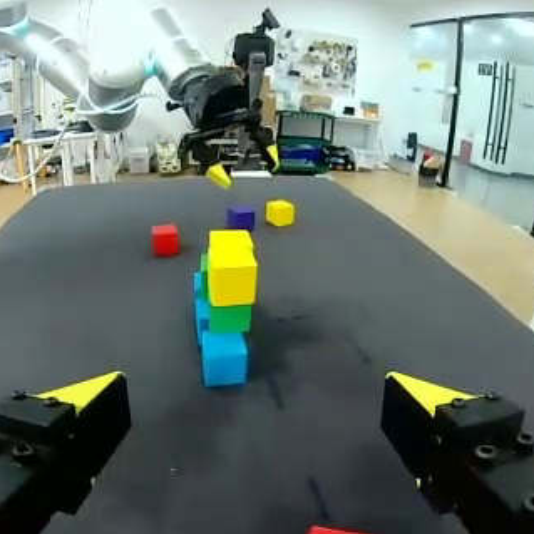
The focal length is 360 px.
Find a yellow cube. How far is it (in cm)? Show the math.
Position in the image: (233, 267)
Edges: (232, 246), (232, 305)
Size in pixels = 305 - 246 = 59 px
Physical size ≈ 4.0 cm
Distance = focal length * physical size / size in pixels = 360 * 4.0 / 59 = 24.4 cm
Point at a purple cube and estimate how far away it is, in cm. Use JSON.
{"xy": [241, 216], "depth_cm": 49.6}
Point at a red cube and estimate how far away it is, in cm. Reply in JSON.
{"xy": [166, 236], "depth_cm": 42.1}
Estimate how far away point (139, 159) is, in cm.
384.6
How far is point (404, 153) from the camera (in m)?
4.756
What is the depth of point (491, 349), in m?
0.285
